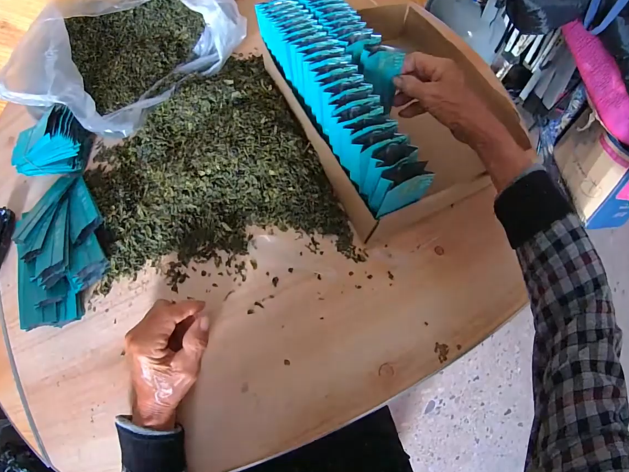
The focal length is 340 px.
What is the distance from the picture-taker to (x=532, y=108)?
136.2cm

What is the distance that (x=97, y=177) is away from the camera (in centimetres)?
42.1

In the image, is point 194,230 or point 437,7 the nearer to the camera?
point 194,230

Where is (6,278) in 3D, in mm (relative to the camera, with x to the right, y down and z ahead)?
(-494, 69, 373)

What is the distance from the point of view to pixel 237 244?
16.01 inches

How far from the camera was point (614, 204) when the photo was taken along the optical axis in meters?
0.75

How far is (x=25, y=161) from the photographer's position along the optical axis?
1.176 ft

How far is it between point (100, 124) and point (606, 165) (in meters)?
1.19

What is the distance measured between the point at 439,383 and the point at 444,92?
1011mm

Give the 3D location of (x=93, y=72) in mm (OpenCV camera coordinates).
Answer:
(-361, -273, 423)

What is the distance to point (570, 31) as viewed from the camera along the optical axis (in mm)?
582

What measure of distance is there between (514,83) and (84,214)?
172.6 centimetres

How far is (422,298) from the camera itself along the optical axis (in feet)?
1.31

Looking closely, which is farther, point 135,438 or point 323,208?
point 323,208

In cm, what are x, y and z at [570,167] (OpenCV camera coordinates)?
(88.4, -23.4, 90.5)

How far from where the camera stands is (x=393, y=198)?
31.6 cm

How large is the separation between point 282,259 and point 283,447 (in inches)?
8.98

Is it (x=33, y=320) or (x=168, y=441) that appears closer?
(x=168, y=441)

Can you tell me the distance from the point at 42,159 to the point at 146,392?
37.0 cm

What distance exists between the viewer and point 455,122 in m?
0.33

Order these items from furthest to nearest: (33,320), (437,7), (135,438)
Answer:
(437,7)
(33,320)
(135,438)

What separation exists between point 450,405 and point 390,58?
44.91 inches

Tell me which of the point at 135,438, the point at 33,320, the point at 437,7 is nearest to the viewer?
the point at 135,438
